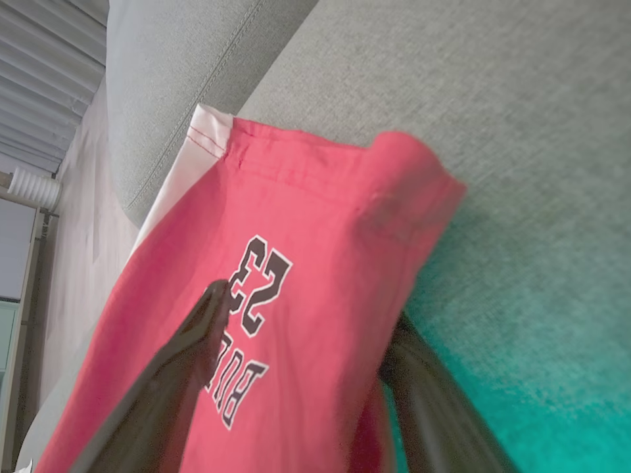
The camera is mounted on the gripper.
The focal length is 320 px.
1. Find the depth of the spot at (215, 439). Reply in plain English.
Approximately 9.9 centimetres.
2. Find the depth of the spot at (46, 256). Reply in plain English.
Approximately 242.7 centimetres.
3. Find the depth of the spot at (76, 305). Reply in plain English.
Approximately 157.5 centimetres.
